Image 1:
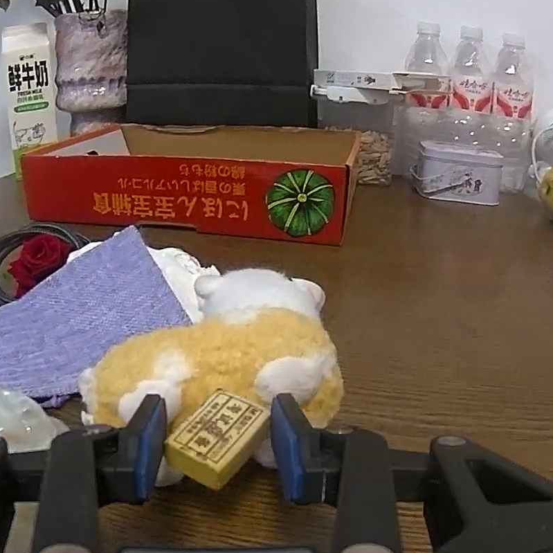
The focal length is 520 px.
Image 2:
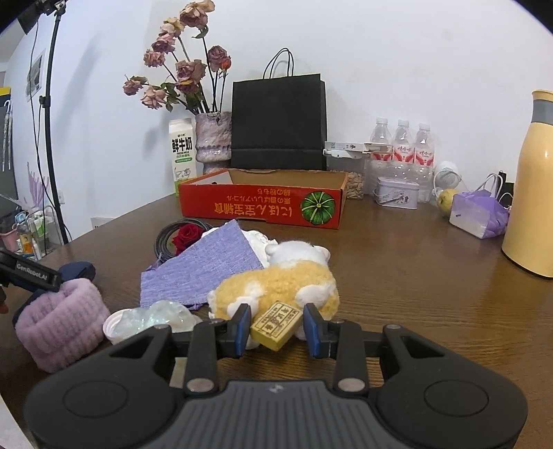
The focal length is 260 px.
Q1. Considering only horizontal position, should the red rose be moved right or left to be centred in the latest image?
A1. Right

